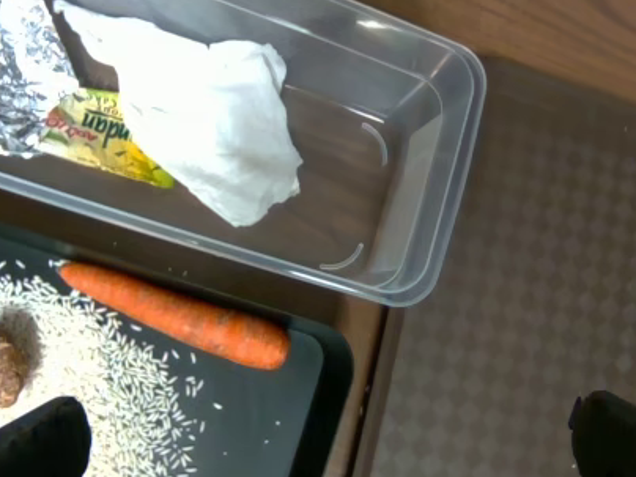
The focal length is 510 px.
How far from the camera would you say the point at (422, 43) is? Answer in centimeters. Around 25.0 centimeters.
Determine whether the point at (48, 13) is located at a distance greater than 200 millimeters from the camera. yes
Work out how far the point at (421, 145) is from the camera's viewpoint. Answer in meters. Roughly 0.297 meters from the viewpoint.
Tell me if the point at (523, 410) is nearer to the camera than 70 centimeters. yes
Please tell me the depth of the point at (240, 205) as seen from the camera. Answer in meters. That's 0.301 meters.
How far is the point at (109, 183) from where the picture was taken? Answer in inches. 11.9 inches.
